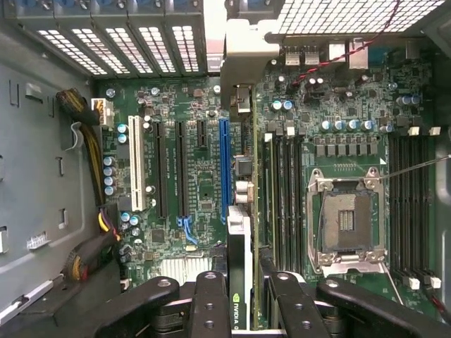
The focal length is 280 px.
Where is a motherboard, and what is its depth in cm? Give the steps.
Position in the image: (331, 136)
Endpoints: (105, 177), (432, 187)
Size in the image = √((432 − 105)² + (187 − 177)²) = 327 px
Physical size ≈ 31.7 cm
Depth = focal length × physical size / size in the image = 280 × 31.7 / 327 = 27.1 cm
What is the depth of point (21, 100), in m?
0.164
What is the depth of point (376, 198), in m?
0.269
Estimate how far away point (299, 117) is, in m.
0.266
